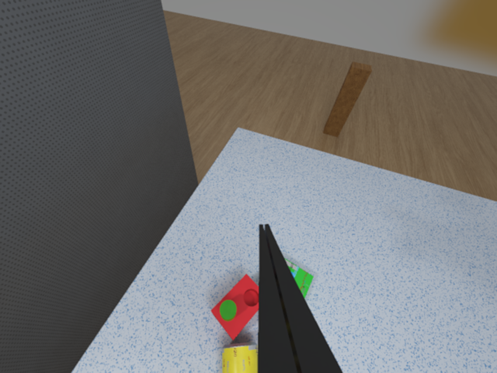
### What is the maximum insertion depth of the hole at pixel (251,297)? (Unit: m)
About 0.02 meters

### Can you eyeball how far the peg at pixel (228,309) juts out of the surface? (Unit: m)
About 0.04 meters

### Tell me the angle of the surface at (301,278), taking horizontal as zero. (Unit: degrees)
About 0 deg

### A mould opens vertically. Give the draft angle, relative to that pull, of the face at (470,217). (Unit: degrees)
About 90 deg

